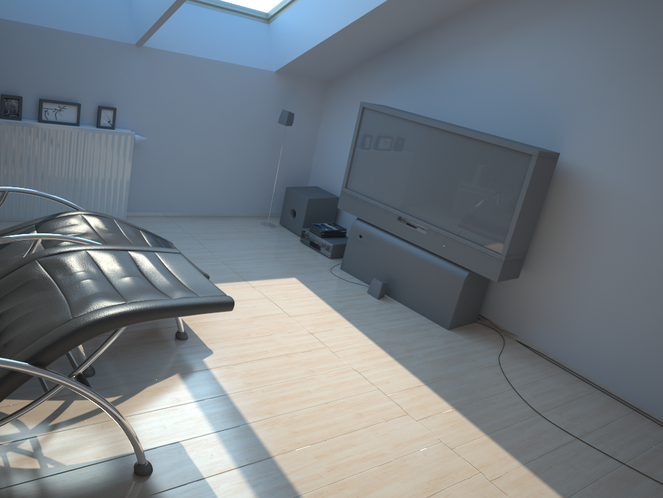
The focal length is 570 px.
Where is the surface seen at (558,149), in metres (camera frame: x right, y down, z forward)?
(1.63, -0.71, 4.12)

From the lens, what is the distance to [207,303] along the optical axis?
231cm

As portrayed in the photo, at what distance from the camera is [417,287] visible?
454 centimetres

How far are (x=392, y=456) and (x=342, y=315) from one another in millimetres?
1537

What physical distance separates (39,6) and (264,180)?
2.52 meters

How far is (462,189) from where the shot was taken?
424 cm

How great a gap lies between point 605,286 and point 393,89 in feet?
8.55

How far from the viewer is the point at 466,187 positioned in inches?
166

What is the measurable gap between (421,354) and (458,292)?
655 mm

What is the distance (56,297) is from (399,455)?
1705mm

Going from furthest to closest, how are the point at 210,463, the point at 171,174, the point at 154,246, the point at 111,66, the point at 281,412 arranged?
the point at 171,174, the point at 111,66, the point at 154,246, the point at 281,412, the point at 210,463

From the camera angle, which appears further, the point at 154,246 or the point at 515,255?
the point at 515,255

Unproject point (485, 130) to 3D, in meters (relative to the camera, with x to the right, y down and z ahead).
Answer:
(1.23, -0.94, 4.58)

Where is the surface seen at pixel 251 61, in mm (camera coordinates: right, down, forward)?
(-762, -1787, 5474)

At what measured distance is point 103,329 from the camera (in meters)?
2.03

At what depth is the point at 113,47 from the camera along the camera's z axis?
15.3 feet

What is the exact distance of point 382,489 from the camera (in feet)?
8.29

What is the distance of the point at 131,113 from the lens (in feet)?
16.2

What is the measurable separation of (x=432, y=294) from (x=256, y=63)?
9.23ft

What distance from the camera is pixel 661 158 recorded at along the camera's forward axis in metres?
3.59

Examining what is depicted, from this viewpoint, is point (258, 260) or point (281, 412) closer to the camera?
point (281, 412)

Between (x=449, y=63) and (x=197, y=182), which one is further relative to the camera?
(x=197, y=182)

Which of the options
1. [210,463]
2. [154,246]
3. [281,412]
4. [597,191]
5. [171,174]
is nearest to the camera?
[210,463]
